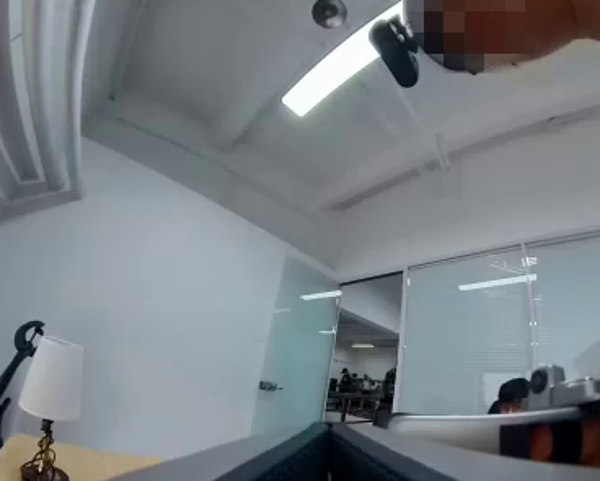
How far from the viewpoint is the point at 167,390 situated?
58.85 inches

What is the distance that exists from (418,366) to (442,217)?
1460 mm

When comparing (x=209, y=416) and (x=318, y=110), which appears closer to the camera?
(x=209, y=416)

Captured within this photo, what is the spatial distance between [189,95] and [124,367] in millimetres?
2421

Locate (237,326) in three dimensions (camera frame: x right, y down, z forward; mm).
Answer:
(-559, 732, 2021)

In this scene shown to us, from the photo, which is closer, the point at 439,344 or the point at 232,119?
the point at 439,344

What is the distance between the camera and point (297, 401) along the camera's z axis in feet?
6.804

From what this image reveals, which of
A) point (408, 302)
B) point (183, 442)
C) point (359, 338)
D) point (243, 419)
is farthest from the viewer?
point (359, 338)

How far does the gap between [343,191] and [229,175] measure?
128.4cm

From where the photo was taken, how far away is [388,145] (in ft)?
8.316

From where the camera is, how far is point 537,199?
5.298 ft

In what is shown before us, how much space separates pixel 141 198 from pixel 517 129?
132.98 inches

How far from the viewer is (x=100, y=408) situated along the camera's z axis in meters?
1.174

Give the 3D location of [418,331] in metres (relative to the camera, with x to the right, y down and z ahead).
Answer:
(1.039, 0.765, 1.895)

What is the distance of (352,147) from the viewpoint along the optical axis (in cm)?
266.3

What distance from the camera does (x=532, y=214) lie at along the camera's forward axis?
5.261 ft

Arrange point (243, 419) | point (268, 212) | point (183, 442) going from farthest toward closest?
point (268, 212)
point (243, 419)
point (183, 442)

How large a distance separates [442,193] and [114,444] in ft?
11.807

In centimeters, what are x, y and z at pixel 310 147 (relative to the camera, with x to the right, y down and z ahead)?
(10.7, -103.4, 276.2)

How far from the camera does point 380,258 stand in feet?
8.565

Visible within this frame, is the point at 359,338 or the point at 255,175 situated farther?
the point at 359,338

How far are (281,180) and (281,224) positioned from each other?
0.553 metres

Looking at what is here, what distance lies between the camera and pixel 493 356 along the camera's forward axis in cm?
135.8
